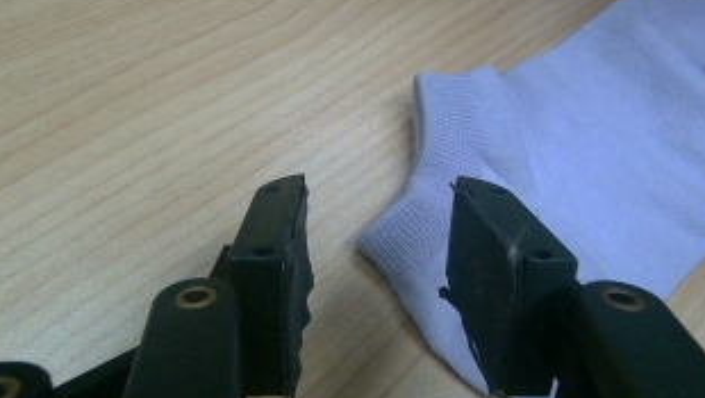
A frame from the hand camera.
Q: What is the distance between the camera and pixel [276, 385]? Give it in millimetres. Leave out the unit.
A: 74
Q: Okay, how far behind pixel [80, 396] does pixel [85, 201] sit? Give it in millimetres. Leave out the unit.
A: 64
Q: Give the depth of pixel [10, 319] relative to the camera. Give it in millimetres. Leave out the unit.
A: 108
